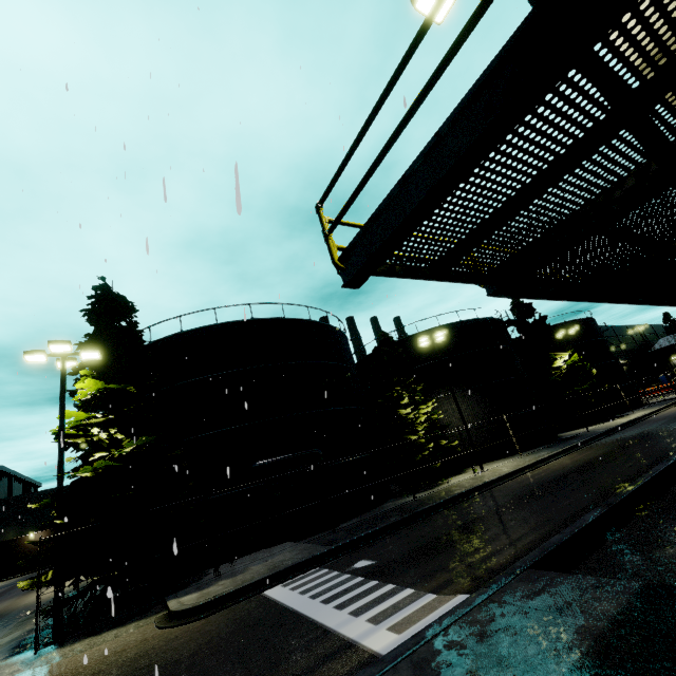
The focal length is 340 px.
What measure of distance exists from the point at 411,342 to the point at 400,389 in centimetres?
732

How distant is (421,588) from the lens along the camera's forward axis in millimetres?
7445

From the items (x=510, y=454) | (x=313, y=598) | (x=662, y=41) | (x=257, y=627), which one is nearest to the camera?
(x=662, y=41)

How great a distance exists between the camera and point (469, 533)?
34.2ft

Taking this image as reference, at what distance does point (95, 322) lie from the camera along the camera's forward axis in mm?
17469

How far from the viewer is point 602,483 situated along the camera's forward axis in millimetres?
11977

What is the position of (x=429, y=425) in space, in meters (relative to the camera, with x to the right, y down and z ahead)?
(7.08, 6.76, 26.20)

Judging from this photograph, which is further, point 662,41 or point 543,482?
point 543,482

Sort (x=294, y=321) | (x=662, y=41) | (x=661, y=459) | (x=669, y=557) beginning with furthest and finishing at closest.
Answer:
(x=294, y=321) → (x=661, y=459) → (x=669, y=557) → (x=662, y=41)

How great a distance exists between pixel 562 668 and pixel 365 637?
3.52m

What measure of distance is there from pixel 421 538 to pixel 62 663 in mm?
10597

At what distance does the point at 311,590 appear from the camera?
30.4 feet

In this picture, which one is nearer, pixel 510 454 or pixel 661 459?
pixel 661 459

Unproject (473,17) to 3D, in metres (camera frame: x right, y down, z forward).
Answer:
(1.00, -2.35, 2.48)

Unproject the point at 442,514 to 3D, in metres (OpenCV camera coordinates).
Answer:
(4.30, 7.32, 13.98)

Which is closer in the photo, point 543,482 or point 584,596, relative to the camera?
point 584,596

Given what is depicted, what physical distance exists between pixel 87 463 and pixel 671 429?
29976mm

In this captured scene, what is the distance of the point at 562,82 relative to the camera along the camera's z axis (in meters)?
2.76

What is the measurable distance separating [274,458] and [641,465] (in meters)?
15.7

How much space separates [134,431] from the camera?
1644cm

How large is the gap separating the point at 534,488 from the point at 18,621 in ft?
81.7

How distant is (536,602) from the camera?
516cm

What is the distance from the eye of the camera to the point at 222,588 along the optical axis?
35.8 ft
